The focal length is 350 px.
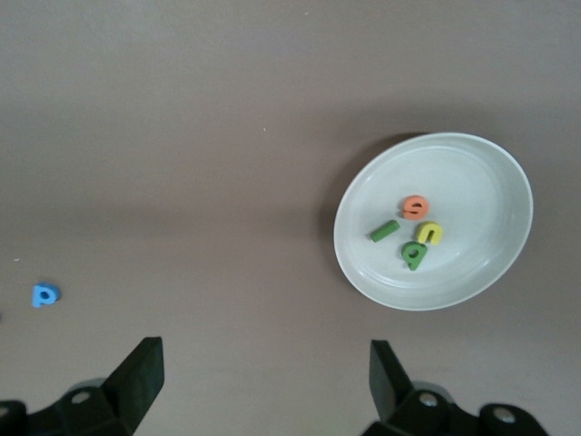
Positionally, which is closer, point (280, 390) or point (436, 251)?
point (436, 251)

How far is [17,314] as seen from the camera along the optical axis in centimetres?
42.6

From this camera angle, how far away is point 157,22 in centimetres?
29.6

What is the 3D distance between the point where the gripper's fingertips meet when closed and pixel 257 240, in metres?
0.225

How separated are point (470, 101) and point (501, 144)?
2.20 inches

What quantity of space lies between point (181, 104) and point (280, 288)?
224 millimetres

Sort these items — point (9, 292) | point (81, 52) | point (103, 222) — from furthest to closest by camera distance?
point (9, 292) > point (103, 222) > point (81, 52)

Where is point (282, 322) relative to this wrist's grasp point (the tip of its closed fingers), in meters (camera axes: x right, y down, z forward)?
(-0.002, 0.067, 0.268)

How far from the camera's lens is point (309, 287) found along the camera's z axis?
16.13 inches

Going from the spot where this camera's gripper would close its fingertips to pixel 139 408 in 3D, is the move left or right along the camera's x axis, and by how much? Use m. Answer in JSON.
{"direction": "left", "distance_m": 0.045}

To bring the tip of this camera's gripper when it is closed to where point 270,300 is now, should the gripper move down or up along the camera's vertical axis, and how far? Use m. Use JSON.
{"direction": "down", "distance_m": 0.036}

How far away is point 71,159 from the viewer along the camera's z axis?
1.133ft

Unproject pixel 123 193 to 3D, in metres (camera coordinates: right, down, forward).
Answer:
(-0.174, -0.026, 0.361)

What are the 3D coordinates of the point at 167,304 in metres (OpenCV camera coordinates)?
(-0.150, 0.102, 0.420)

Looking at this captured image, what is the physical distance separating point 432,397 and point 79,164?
369mm

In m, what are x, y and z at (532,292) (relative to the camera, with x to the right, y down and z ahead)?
(0.283, 0.086, 0.411)

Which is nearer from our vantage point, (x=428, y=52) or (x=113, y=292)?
(x=428, y=52)

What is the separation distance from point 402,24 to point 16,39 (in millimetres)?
332

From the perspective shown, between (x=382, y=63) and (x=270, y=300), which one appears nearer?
(x=382, y=63)

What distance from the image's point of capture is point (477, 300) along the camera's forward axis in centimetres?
41.7

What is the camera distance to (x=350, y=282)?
14.86 inches

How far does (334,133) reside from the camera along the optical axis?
0.336 metres

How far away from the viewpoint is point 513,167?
0.325 metres

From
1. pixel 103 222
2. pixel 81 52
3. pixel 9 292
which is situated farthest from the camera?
pixel 9 292

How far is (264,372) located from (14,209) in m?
0.349

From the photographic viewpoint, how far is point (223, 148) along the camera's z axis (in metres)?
0.342

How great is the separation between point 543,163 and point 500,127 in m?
0.062
